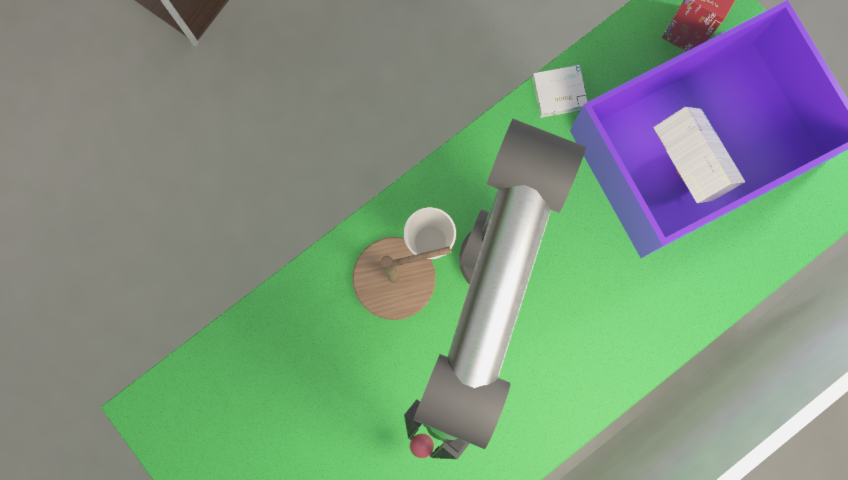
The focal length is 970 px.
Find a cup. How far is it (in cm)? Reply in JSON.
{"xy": [429, 231], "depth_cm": 162.2}
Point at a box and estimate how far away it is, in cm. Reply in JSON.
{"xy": [559, 91], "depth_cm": 172.0}
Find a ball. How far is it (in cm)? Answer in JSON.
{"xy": [421, 445], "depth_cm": 155.0}
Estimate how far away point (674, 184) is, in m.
1.72
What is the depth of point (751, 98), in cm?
173.9
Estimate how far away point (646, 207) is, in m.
1.54
